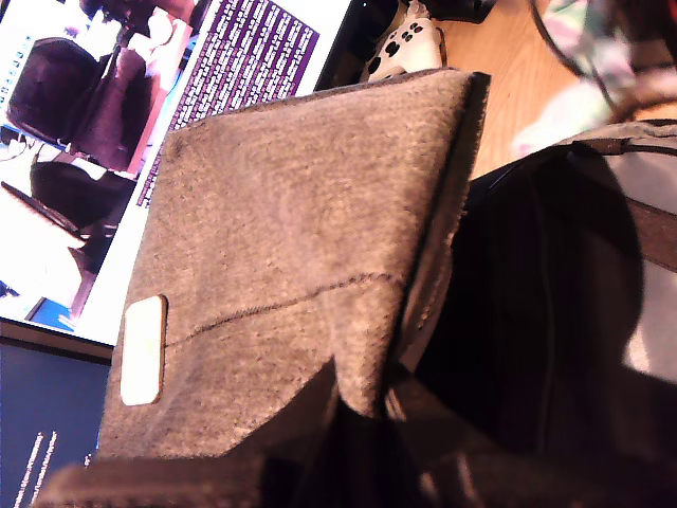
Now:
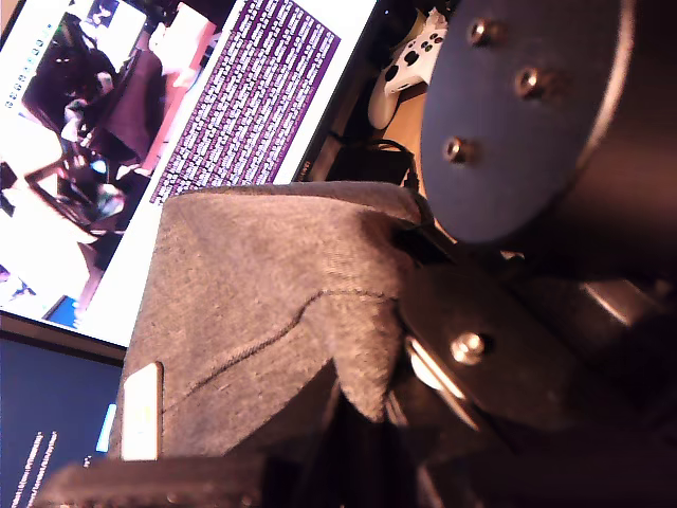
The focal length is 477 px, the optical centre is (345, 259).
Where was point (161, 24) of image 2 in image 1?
[137, 34]
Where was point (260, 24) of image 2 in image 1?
[237, 24]
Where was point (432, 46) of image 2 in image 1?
[412, 35]
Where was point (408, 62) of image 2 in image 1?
[390, 54]
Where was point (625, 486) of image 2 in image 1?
on the gripper
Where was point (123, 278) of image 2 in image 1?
[114, 281]
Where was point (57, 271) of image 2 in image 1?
[50, 276]
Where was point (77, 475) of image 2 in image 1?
on the gripper
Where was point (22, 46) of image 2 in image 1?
[3, 59]
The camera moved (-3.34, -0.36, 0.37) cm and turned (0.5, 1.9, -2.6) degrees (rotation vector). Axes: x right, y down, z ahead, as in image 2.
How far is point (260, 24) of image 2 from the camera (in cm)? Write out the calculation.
Same point in image 1: (237, 24)
Lens distortion: small
Corrected for the turn = (237, 24) rotated by (-0.5, -1.9, 2.6) degrees = (232, 22)
Parallax in x = 232 - 260 = -28 px
Pixels from centre = 232 - 345 = -113 px
Depth = (focal length * move right - pixels from centre * move ahead) / parallax = (477 * (-3.34) - (-113) * 0.37) / (-28) = (-1593.18 - (-41.81)) / (-28) = -1551.37 / (-28) = 55.4 cm
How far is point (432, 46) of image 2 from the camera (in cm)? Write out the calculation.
Same point in image 1: (412, 35)
Lens distortion: small
Corrected for the turn = (412, 35) rotated by (-0.5, -1.9, 2.6) degrees = (406, 44)
Parallax in x = 406 - 432 = -26 px
Pixels from centre = 406 - 345 = 61 px
Depth = (focal length * move right - pixels from centre * move ahead) / parallax = (477 * (-3.34) - 61 * 0.37) / (-26) = (-1593.18 - 22.57) / (-26) = -1615.75 / (-26) = 62.1 cm
